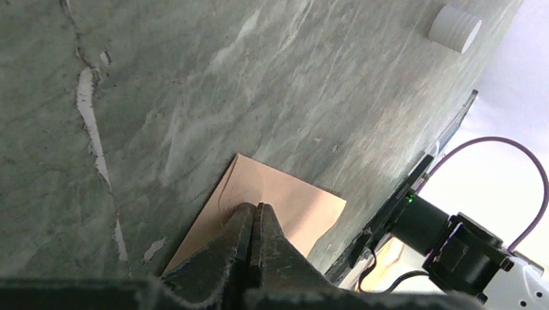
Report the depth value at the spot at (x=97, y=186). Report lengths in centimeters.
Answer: 8.2
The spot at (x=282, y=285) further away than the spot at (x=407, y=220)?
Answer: No.
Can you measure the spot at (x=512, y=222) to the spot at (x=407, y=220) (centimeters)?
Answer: 37.9
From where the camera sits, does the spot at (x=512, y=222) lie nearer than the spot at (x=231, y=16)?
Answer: No.
